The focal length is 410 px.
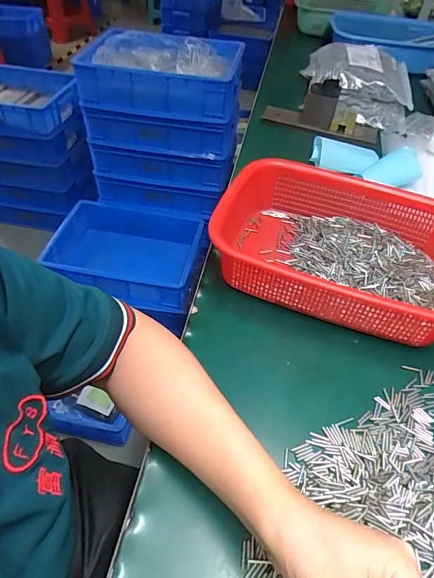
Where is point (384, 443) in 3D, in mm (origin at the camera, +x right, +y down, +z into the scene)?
(147, 136, 359)

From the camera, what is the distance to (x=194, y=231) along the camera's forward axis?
4.235 ft

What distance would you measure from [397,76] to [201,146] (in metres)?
0.49

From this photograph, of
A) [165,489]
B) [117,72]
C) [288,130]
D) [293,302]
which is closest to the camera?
[165,489]

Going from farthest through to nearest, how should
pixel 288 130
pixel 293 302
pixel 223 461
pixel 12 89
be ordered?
pixel 12 89 → pixel 288 130 → pixel 293 302 → pixel 223 461

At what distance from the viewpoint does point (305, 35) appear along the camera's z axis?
119.2 cm

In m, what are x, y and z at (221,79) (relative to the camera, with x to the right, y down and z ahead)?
(0.011, -0.505, 0.987)

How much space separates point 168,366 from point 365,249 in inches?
11.84

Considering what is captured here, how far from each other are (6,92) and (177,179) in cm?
79.1

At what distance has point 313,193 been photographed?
0.55 m

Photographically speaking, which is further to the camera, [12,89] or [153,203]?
[12,89]

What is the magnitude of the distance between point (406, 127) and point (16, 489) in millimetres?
805

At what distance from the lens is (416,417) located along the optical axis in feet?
1.25

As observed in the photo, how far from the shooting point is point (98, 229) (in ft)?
4.32

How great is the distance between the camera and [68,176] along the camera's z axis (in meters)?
1.46

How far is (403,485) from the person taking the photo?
334mm

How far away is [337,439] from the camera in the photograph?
0.36 meters

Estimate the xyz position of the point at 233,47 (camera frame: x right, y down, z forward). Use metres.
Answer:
(0.045, -0.655, 1.108)

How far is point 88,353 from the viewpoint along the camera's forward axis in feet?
1.04

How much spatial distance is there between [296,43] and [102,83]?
60.6 centimetres

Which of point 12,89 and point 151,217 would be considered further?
point 12,89

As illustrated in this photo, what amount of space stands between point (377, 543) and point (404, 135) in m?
0.72
